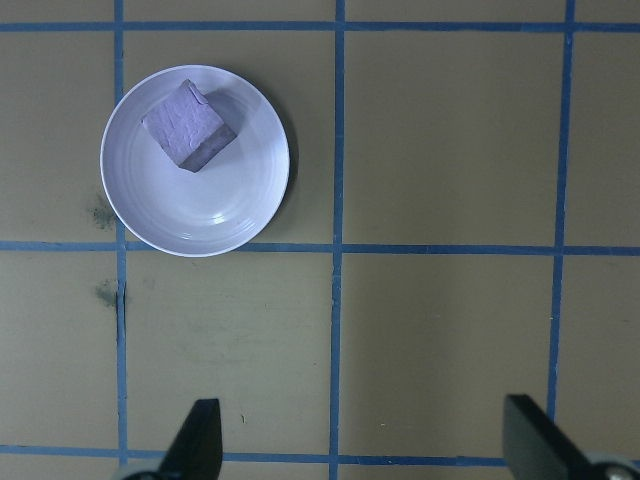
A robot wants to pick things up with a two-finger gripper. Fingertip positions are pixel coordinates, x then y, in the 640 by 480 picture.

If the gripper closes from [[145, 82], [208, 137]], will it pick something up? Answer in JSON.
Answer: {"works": false, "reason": "finger_hits_object"}

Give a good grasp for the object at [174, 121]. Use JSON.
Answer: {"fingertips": [[160, 155], [224, 101]]}

